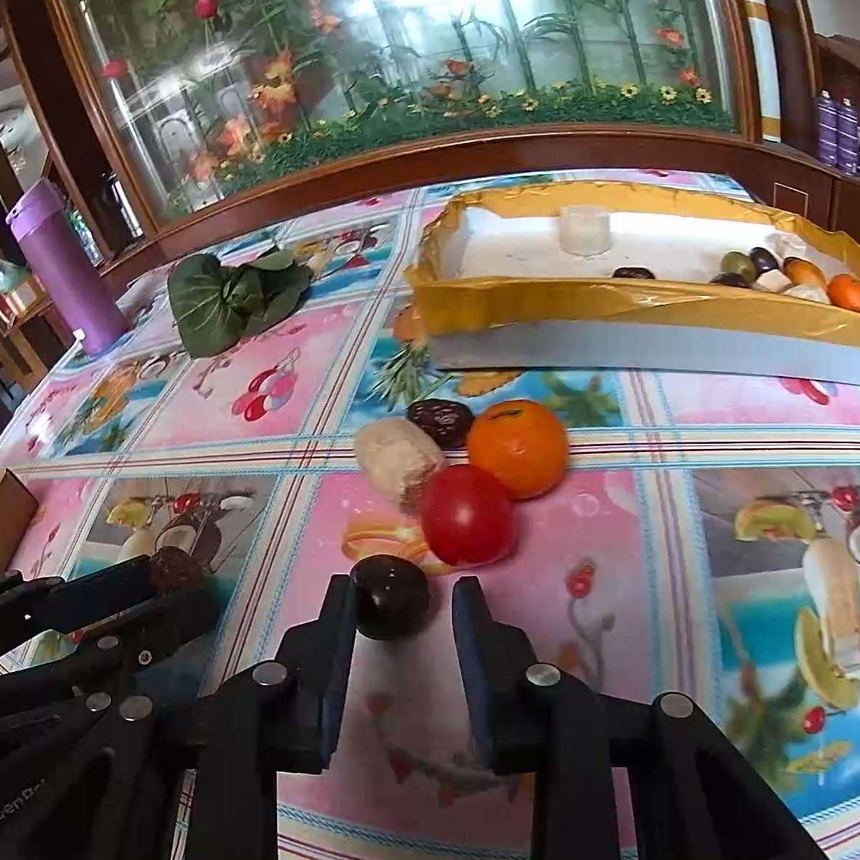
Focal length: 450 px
gripper opening for the red tomato seen at (x=469, y=522):
2.7 centimetres
range to the red tomato seen at (x=469, y=522):
12.6 centimetres
d(the red tomato seen at (x=469, y=522), the dark fruit seen at (x=392, y=592)):
3.0 centimetres
the dark fruit seen at (x=392, y=592) z distance from camera:
12.5 centimetres
